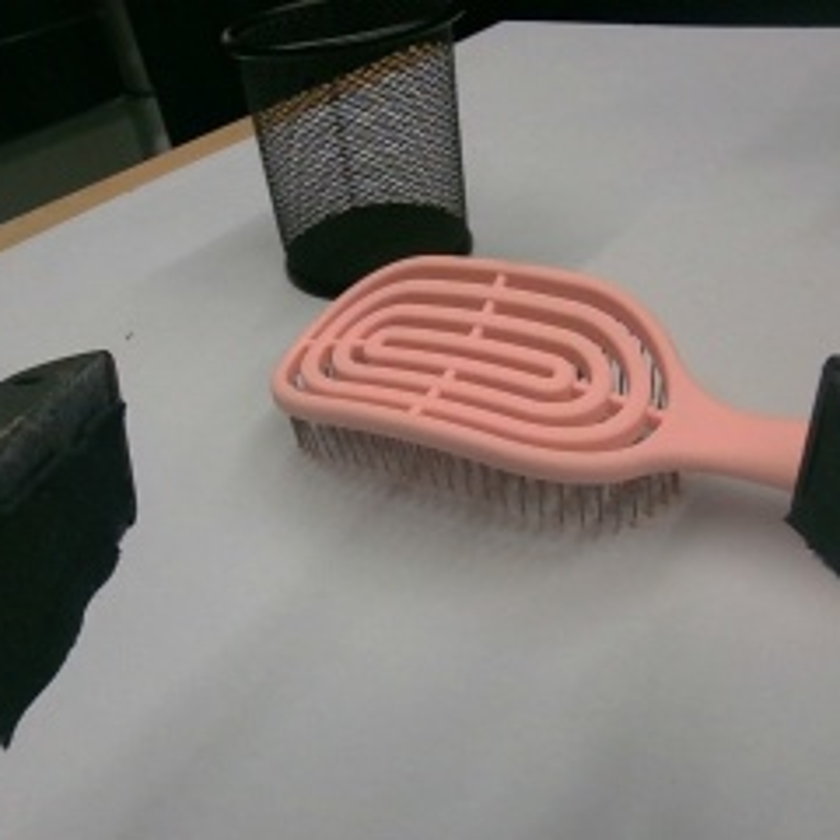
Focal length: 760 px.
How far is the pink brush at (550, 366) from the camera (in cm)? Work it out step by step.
Real span ≈ 6.7 cm
Endpoints: (514, 505), (575, 275)
Span in pixels = √((575 - 514)² + (505 - 275)²) = 238 px
Depth = focal length × real span / span in pixels = 760 × 6.7 / 238 = 21.4 cm
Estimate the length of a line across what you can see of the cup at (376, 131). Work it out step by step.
Real span ≈ 7.6 cm
Endpoints: (265, 163), (457, 109)
Span in pixels = √((457 - 265)² + (163 - 109)²) = 199 px
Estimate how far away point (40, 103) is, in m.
1.68
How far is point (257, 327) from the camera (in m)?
0.30
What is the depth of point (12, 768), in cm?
16.1
